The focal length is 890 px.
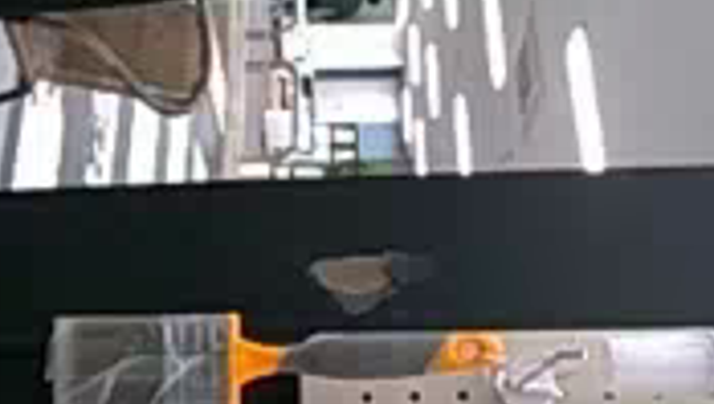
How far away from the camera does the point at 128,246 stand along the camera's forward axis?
0.63 meters

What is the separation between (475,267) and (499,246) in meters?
0.02

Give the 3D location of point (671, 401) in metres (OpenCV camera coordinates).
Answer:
(0.188, 0.121, 0.550)

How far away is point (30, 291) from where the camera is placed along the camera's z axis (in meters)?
0.61

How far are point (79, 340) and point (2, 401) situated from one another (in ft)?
0.57

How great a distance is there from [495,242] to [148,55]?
1.12 meters

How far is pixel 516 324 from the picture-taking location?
596mm

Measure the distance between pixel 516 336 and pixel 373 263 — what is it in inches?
4.27

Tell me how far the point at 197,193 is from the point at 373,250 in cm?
13.7

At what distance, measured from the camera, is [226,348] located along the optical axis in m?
0.46

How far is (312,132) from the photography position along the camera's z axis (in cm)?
459.8

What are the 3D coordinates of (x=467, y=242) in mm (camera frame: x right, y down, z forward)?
(75, 29, 627)

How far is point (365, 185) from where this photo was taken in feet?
2.14

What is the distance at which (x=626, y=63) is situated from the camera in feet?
10.74

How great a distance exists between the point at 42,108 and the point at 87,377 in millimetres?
2194

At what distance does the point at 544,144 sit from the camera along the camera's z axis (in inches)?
145.48

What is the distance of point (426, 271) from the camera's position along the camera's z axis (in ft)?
2.02

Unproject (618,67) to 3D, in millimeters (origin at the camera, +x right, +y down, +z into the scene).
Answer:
(944, -492, 3323)
